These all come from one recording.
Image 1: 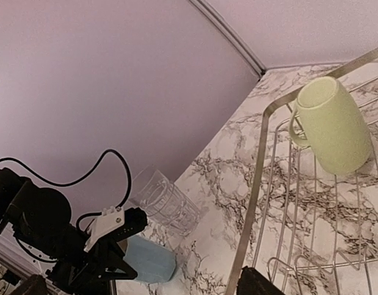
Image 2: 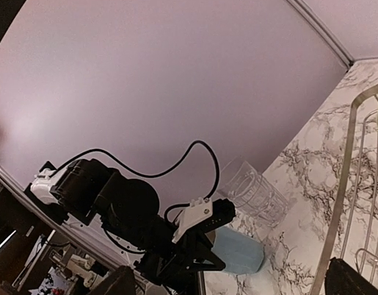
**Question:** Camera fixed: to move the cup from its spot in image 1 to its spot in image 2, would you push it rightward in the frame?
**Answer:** Yes.

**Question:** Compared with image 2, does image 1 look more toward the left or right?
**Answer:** Right.

